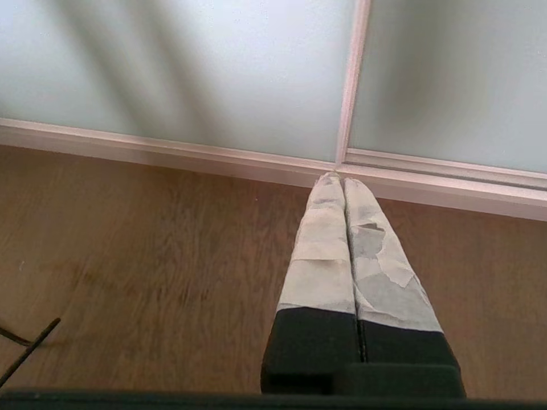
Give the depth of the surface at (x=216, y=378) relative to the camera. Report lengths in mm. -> 675
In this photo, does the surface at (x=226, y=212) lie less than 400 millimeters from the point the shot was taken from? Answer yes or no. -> No
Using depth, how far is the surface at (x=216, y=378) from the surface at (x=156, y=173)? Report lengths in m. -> 0.47
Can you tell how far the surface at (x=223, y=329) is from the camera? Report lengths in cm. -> 71
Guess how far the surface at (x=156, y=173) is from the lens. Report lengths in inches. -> 34
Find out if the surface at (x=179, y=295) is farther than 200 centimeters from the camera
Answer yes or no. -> No
